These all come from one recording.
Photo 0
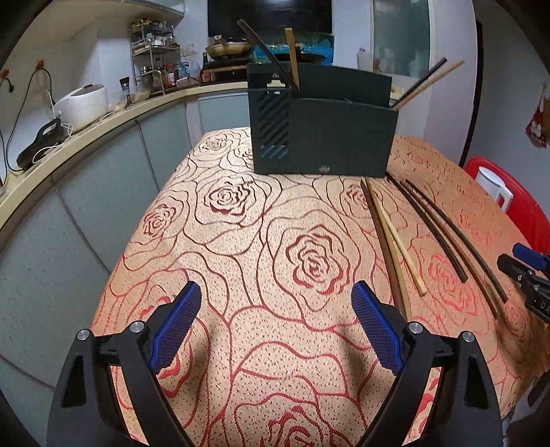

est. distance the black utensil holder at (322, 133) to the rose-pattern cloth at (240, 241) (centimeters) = 17.8
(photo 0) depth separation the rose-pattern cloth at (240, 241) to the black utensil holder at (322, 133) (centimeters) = 5.4
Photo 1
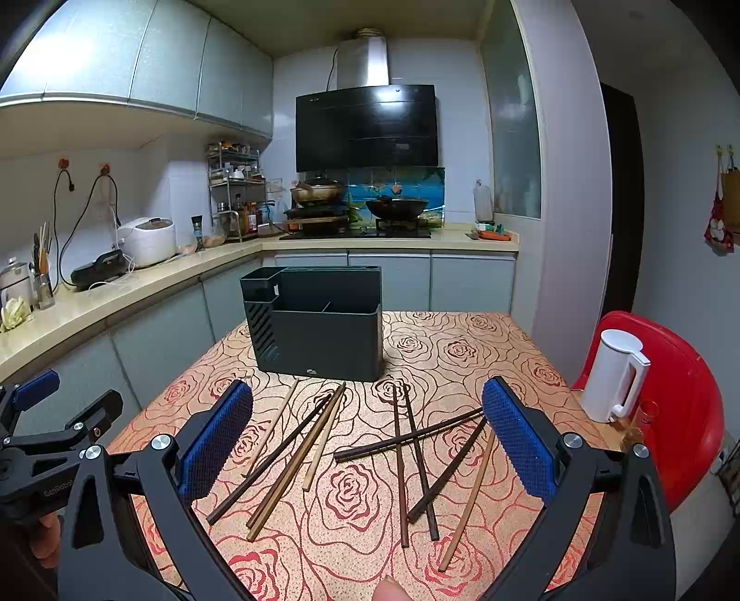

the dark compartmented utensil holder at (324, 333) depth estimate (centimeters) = 40.5
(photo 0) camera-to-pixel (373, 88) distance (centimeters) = 23.8
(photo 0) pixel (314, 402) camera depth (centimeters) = 9.7
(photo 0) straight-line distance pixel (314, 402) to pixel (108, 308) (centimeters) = 18.6
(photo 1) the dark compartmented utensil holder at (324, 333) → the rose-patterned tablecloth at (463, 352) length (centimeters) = 25.4
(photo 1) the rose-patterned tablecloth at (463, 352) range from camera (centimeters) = 49.2
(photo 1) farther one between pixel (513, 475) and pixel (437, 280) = pixel (437, 280)
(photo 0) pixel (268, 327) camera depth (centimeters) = 14.0
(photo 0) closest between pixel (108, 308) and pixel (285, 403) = pixel (285, 403)
